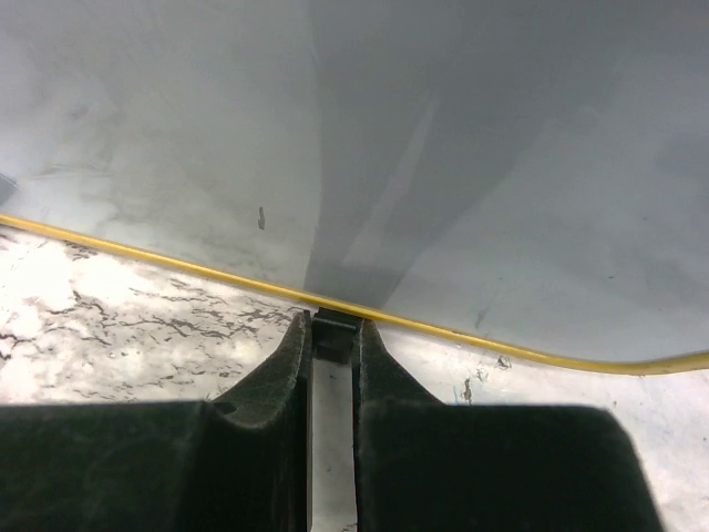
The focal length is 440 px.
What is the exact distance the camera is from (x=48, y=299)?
0.155 m

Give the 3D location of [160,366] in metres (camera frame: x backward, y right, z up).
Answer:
(-0.152, -0.070, -0.034)

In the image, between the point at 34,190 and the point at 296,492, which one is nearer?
the point at 296,492

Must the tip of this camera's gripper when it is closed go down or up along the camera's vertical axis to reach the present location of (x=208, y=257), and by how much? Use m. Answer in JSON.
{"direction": "up", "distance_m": 0.024}

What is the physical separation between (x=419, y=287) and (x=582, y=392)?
0.221 feet

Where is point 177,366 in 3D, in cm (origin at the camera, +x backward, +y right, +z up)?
(-15.2, -6.3, -3.4)

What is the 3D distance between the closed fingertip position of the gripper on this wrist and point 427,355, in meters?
0.032

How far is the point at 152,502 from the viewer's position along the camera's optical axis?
0.102 ft

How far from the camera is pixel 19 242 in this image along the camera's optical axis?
15.8cm

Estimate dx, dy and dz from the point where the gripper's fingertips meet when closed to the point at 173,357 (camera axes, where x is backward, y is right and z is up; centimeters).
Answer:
(-0.3, -5.9, -1.2)

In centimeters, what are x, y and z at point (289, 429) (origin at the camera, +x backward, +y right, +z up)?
(-6.7, -1.1, -2.5)

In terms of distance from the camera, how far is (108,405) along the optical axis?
3.5cm

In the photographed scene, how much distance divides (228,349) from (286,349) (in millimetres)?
51

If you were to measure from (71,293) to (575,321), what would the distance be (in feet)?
0.582

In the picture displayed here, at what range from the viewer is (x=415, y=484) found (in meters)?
0.031

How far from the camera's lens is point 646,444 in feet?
0.480

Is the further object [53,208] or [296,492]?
[53,208]

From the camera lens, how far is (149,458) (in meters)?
0.032

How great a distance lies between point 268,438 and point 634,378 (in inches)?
5.73

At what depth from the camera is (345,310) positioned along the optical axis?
0.154 metres

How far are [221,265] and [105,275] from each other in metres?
0.043

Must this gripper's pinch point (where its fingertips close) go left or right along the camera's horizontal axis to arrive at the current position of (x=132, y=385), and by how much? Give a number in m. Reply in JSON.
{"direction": "left", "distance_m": 0.073}

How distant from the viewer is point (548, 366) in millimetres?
150

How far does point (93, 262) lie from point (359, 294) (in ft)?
0.320

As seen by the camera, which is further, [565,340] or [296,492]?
[565,340]
